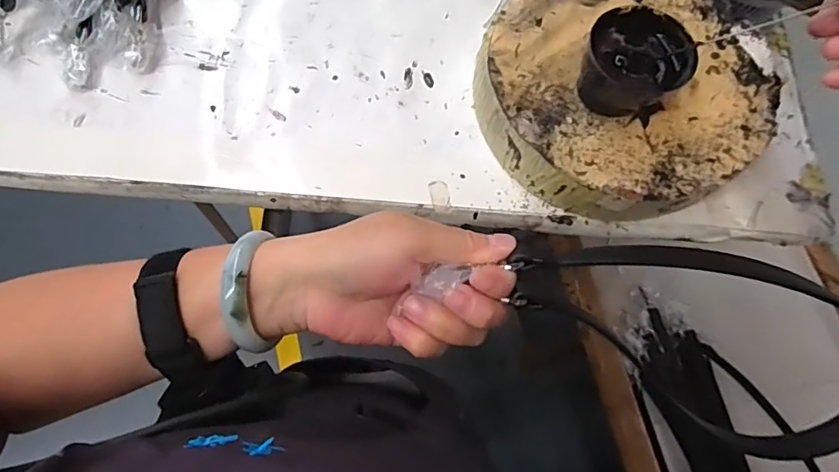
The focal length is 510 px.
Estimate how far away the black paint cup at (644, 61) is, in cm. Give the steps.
Edge pixels: (581, 64), (698, 63)
Actual span ≈ 7.7 cm
Span in the image = √((698 − 581)² + (64 − 63)²) = 117 px
Distance from the camera = focal length × actual span ÷ span in the image = 510 × 7.7 ÷ 117 = 33.6 cm
